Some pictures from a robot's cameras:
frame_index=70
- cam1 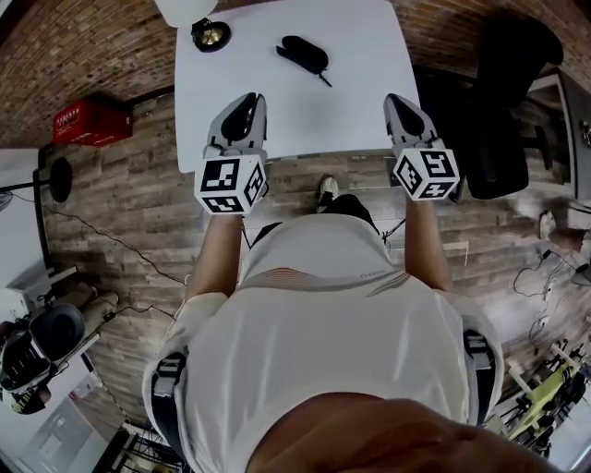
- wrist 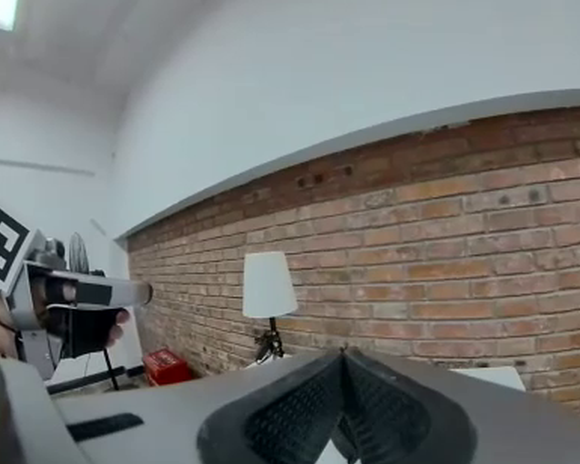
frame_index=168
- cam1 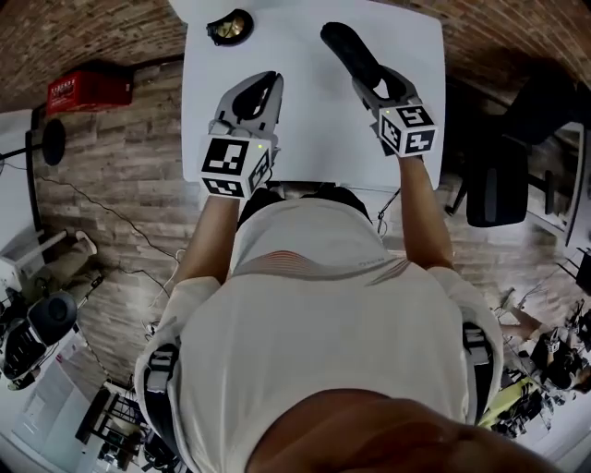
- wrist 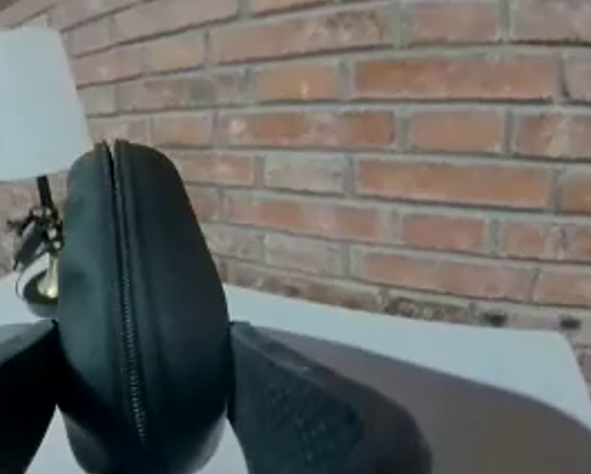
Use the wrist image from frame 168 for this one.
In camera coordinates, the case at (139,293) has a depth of nine centimetres.
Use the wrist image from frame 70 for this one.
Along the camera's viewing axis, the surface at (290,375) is eight centimetres out.
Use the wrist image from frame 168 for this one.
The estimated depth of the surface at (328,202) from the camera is forty-six centimetres.
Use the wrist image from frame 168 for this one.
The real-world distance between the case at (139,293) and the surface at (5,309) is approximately forty-seven centimetres.
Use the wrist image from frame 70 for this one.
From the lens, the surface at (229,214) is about one hundred ten centimetres away.
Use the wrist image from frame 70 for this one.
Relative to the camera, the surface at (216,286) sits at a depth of one hundred sixteen centimetres.
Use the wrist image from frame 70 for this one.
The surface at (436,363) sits fifty-one centimetres from the camera.
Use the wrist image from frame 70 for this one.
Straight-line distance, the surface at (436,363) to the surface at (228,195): one hundred eight centimetres.
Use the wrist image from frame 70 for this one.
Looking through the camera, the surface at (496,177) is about forty-three centimetres away.
